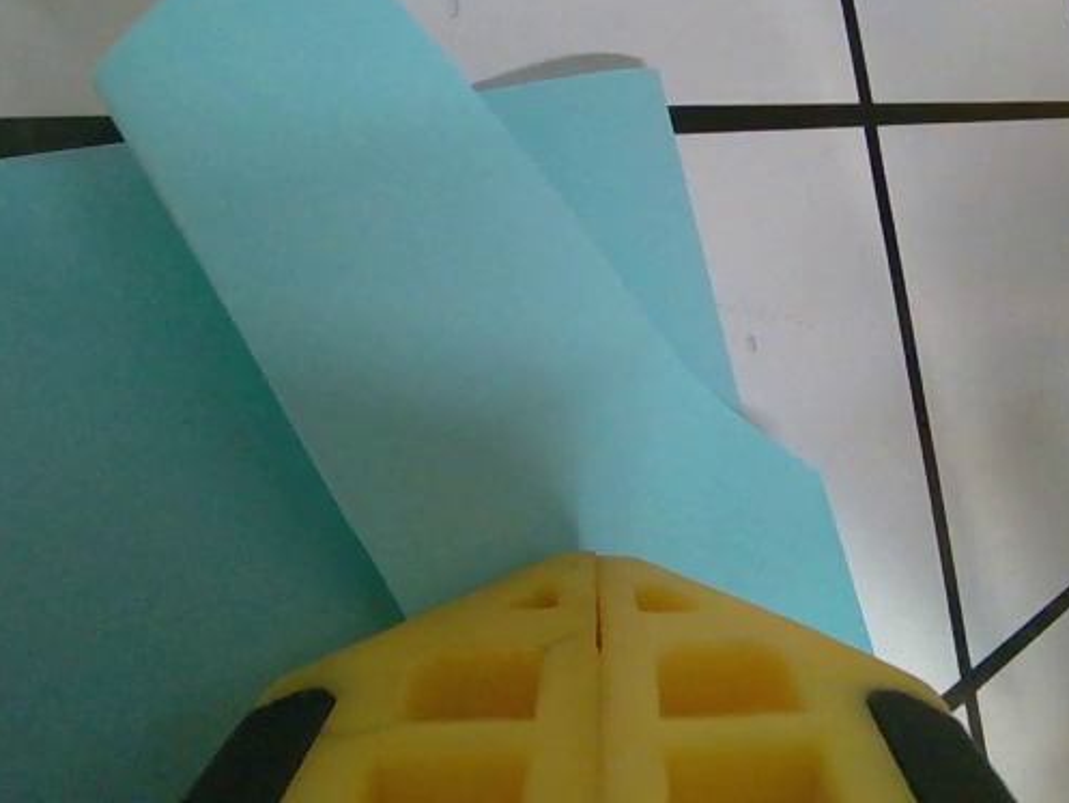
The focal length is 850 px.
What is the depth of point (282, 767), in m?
0.06
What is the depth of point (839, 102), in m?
0.14
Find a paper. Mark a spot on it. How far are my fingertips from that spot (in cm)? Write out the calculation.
Where the fingertips would meet: pixel (587, 601), depth ≈ 9.4 cm
Paper: pixel (495, 414), depth ≈ 8.8 cm
Ahead = object depth - fingertip depth = 8.8 - 9.4 = -0.6 cm
Right of the fingertips ≈ -1.0 cm
Down from the fingertips ≈ -2.2 cm
Straight-line distance = √(ahead² + right² + down²) = √((-0.6)² + (-1.0)² + (-2.2)²) = 2.5 cm
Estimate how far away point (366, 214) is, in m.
0.08
